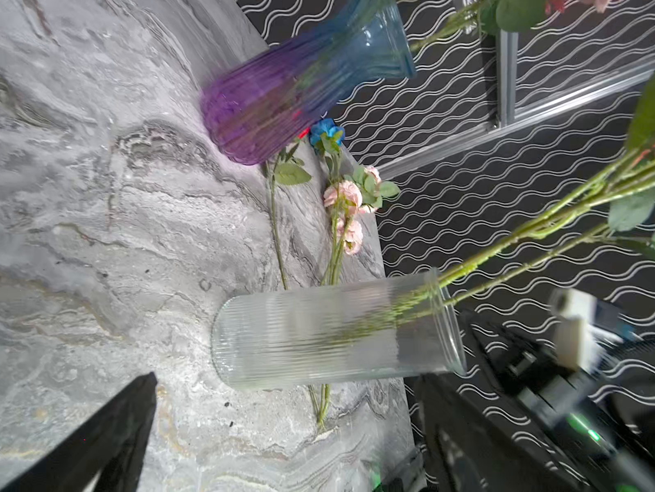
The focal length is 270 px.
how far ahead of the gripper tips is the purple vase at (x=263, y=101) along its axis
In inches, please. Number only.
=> 10.1
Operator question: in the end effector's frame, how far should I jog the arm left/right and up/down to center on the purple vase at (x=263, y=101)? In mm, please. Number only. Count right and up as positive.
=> -22, 71
